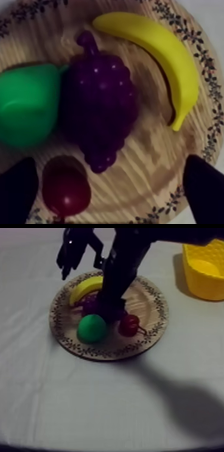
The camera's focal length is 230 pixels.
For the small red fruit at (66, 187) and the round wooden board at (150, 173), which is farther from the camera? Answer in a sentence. The round wooden board is more distant.
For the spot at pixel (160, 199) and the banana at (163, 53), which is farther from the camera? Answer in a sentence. The spot at pixel (160, 199) is more distant.
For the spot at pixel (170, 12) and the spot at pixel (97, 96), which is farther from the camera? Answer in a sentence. The spot at pixel (170, 12) is more distant.
